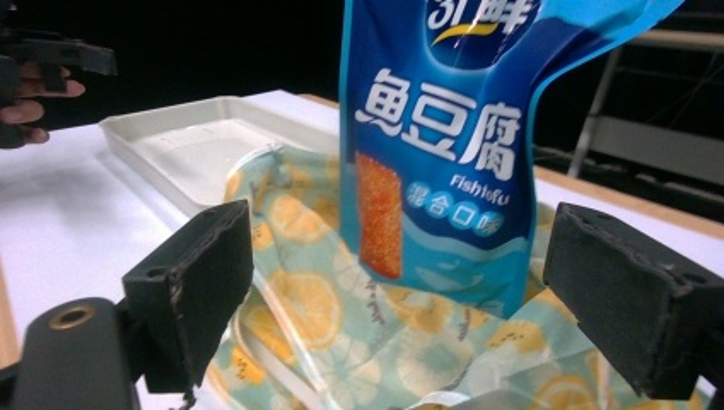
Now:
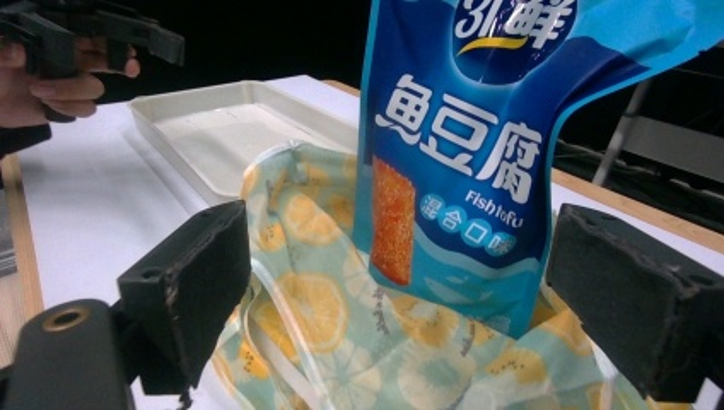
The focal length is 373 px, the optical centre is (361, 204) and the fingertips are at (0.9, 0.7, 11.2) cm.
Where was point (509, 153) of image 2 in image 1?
[490, 134]
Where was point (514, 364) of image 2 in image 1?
[514, 336]
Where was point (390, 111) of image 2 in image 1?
[369, 107]
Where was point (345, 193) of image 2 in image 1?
[329, 196]
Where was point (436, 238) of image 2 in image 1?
[424, 225]
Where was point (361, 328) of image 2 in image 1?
[356, 321]
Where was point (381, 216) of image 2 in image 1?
[368, 211]
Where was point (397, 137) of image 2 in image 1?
[378, 131]
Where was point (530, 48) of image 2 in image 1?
[500, 34]
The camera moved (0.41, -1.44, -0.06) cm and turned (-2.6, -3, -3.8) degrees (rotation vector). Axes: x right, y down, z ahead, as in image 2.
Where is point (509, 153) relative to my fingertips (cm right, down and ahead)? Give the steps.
Match in image 1: (490, 134)
Lens distortion: small
Corrected for the turn = (490, 134) rotated by (2.6, 3, 3.8) degrees = (519, 124)
Disparity in y = 124 - 153 = -29 px
Pixels from centre = 124 - 204 = -80 px
Depth = (focal length * move down - pixels from centre * move ahead) / disparity = (373 * (-1.44) - (-80) * (-0.06)) / (-29) = (-537.12 - 4.8) / (-29) = -541.92 / (-29) = 18.7 cm
Right of the camera = (x - centre x) * depth / focal length = (509 - 361) * 18.7 / 373 = 7.4 cm
Down from the camera = (y - centre y) * depth / focal length = (153 - 204) * 18.7 / 373 = -2.6 cm
From the fingertips = (right, down, depth) - fingertips = (7.4, -2.6, 18.7) - (0.9, 0.7, 11.2) = (6.5, -3.3, 7.5) cm
Between the fingers? no
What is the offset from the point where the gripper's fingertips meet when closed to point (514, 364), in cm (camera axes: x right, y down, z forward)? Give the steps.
Match in image 1: (514, 336)
Lens distortion: small
Corrected for the turn = (514, 336) rotated by (2.6, 3, 3.8) degrees = (526, 330)
Disparity in y = 330 - 364 = -34 px
Pixels from centre = 330 - 204 = 126 px
Depth = (focal length * move down - pixels from centre * move ahead) / disparity = (373 * (-1.44) - 126 * (-0.06)) / (-34) = (-537.12 - (-7.56)) / (-34) = -529.56 / (-34) = 15.6 cm
Right of the camera = (x - centre x) * depth / focal length = (514 - 361) * 15.6 / 373 = 6.4 cm
Down from the camera = (y - centre y) * depth / focal length = (364 - 204) * 15.6 / 373 = 6.7 cm
From the fingertips = (right, down, depth) - fingertips = (6.4, 6.7, 15.6) - (0.9, 0.7, 11.2) = (5.5, 6.0, 4.4) cm
Between the fingers? no
